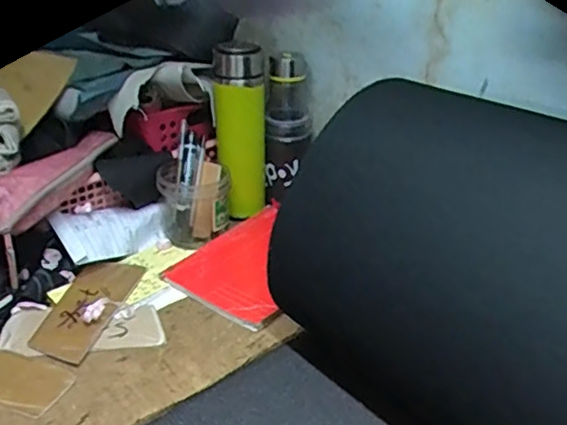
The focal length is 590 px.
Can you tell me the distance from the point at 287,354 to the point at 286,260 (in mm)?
115

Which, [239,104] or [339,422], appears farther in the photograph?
[239,104]

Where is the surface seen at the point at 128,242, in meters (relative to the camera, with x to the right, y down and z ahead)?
(-0.191, 0.037, 0.725)

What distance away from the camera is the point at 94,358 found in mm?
572

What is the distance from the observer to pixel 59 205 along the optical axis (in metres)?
0.667

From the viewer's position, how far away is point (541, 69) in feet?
1.764

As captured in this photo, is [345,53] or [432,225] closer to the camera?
[432,225]

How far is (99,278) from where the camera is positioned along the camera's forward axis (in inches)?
26.69

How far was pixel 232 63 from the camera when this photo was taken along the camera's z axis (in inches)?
27.85

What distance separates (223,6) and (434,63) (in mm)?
339

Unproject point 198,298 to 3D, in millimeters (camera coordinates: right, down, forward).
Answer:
(-95, 96, 660)

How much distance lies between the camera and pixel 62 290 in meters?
0.659

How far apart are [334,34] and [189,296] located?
0.360 meters

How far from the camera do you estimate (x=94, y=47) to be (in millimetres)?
822

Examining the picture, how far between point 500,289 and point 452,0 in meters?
0.287

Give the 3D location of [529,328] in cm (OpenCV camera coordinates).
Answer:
(21.3, 10.0, 51.1)

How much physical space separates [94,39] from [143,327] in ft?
1.441

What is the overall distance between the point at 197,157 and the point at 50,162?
0.174 m

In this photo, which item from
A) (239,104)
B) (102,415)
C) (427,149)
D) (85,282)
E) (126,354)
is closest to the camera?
(427,149)

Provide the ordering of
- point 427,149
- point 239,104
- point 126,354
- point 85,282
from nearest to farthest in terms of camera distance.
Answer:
point 427,149
point 126,354
point 85,282
point 239,104

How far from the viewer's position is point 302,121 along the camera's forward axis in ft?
2.587

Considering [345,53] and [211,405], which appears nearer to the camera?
[211,405]

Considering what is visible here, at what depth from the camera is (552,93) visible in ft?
1.763
